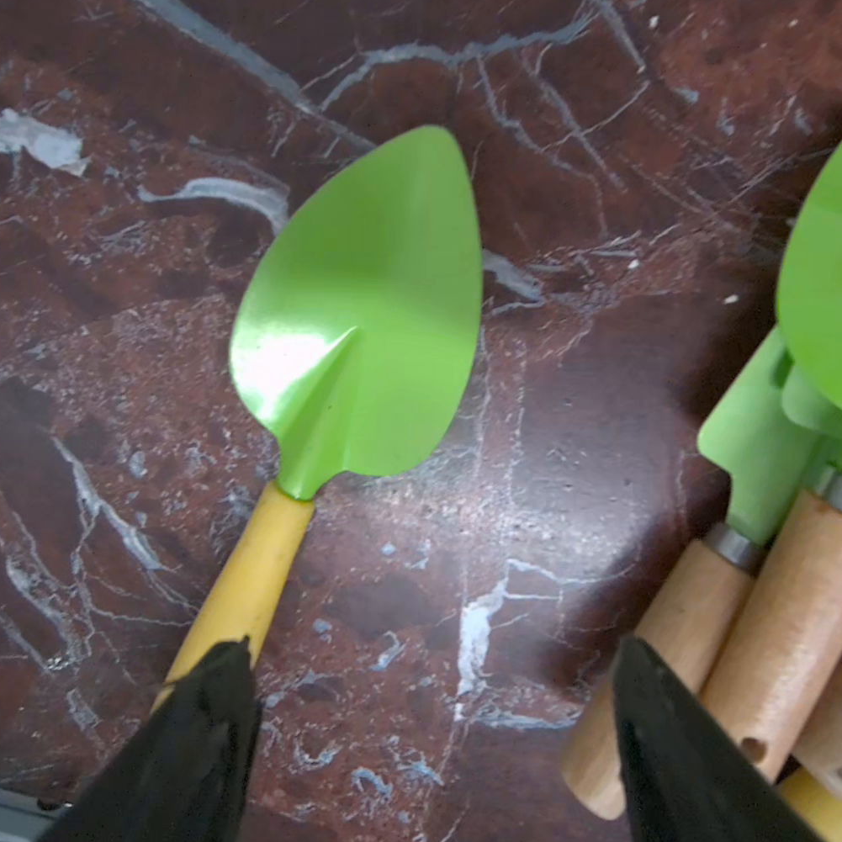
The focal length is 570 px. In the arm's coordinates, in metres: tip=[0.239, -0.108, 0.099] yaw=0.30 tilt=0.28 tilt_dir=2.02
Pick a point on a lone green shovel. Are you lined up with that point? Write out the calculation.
Lone green shovel: at (368, 321)
Where the gripper would land: (441, 455)
Gap right in the image ≈ -0.021 m
Gap up in the image ≈ 0.042 m
Image right, in the arm's axes = (cos(yaw), sin(yaw)) = (cos(0.30), sin(0.30)) = (0.955, 0.296)
Image up, in the arm's axes = (-sin(yaw), cos(yaw)) = (-0.296, 0.955)
Move = gap right × image right + gap up × image up = -0.021 × (0.955, 0.296) + 0.042 × (-0.296, 0.955) = (-0.032, 0.034) m
Target = tip + move = (0.239, -0.108) + (-0.032, 0.034) = (0.207, -0.074) m
Length of the move = √((-0.032)² + 0.034²) = 0.047 m
Lined up (within 0.02 m)? 0.047 ≥ 0.02, so no
